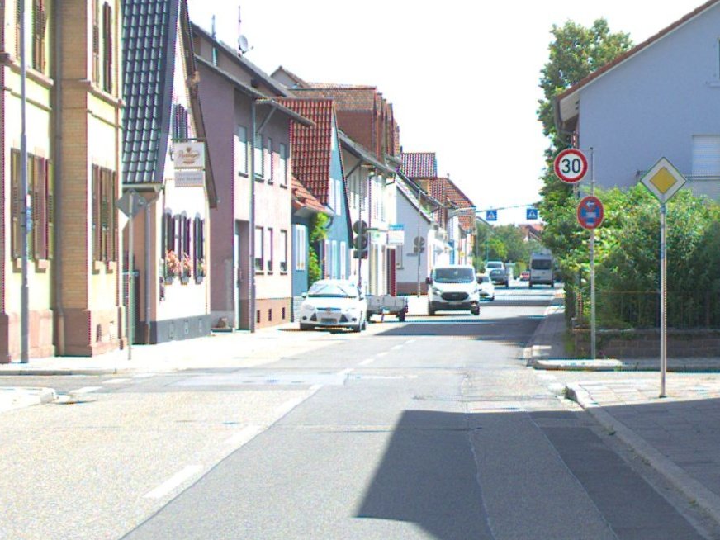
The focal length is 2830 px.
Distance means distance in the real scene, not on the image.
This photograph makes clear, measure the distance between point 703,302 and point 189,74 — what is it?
19487 millimetres

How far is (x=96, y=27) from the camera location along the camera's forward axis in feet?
174

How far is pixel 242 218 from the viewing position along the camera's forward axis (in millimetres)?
78369

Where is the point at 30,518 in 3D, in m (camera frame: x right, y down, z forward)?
(-2.04, 1.53, 17.58)

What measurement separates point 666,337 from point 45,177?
36.4 ft

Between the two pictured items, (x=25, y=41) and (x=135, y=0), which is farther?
(x=135, y=0)

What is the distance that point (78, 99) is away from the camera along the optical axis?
5297 centimetres

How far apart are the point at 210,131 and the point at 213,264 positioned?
133 inches

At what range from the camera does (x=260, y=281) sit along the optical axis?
78390 millimetres

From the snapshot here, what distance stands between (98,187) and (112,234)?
0.90m

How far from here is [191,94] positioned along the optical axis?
6533 centimetres

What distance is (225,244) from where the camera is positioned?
70388 mm

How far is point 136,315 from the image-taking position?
56.9m

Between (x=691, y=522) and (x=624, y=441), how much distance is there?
9.00 meters

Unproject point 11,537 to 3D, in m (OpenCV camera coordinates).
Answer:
(-1.98, 1.52, 16.24)

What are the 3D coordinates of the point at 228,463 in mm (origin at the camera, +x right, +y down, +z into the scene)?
(-1047, 1532, 22629)

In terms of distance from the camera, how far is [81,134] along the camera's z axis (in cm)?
5304

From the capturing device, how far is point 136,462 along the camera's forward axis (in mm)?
22762

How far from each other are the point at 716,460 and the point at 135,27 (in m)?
35.8
